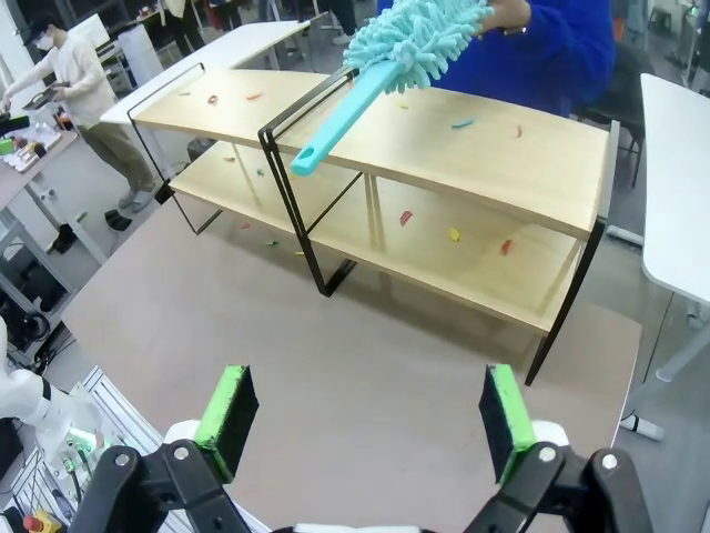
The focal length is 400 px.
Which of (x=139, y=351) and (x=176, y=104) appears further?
(x=139, y=351)

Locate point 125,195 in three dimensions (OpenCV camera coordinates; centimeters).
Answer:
(-170.2, -58.2, 261.3)

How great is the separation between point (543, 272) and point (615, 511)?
19.56 inches

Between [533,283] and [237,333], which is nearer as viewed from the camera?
[533,283]

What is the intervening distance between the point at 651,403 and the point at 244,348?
148.8cm

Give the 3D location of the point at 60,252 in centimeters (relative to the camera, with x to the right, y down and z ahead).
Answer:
(-219.7, -16.2, 242.7)

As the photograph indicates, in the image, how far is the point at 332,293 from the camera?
2.484ft

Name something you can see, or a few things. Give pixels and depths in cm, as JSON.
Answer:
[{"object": "shelves", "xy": [444, 144], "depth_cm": 43.1}, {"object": "duster", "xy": [388, 61], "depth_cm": 34.3}]

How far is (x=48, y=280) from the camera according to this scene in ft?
6.180

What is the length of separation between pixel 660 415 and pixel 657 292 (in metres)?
0.502

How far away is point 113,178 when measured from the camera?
114.19 inches

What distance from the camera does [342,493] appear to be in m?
0.531

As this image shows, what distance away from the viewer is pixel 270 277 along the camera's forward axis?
0.811 meters

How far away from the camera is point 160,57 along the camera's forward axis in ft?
13.104

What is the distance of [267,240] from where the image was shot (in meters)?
0.878

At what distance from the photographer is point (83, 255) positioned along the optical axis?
2337 mm

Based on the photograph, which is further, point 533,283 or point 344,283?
point 344,283

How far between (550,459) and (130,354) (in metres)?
0.851
